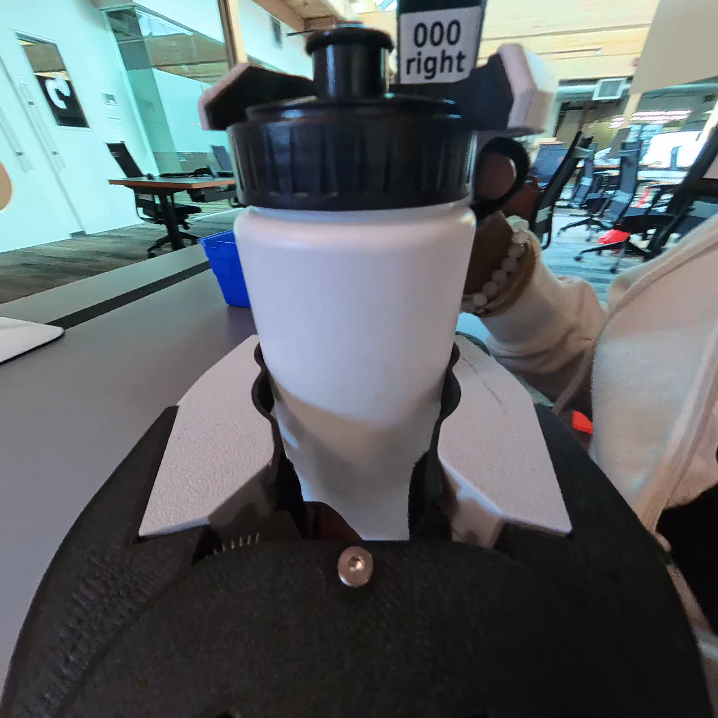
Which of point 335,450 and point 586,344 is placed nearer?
point 335,450

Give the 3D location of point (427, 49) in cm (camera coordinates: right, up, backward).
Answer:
(3.6, 16.5, -16.0)

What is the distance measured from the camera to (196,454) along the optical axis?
7.3cm

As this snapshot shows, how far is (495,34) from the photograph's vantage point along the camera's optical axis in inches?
188.22

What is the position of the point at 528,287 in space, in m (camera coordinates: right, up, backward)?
(0.123, 0.052, -0.218)

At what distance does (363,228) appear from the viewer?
0.06m

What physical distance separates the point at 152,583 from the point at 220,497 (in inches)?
0.64

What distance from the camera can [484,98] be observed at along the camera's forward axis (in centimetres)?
8.0

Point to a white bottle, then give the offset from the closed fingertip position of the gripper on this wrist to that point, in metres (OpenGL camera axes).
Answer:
[349,303], offset (-0.001, 0.003, 0.073)

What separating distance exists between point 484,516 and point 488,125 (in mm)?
95

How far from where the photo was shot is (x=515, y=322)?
0.803 feet

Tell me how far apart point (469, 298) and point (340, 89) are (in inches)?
7.02

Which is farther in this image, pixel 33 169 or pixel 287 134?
pixel 33 169

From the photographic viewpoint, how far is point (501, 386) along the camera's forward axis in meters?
0.09

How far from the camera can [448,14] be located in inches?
5.85

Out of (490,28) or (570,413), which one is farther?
(490,28)

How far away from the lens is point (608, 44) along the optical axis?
461.5cm

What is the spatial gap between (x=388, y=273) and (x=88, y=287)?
2.320ft
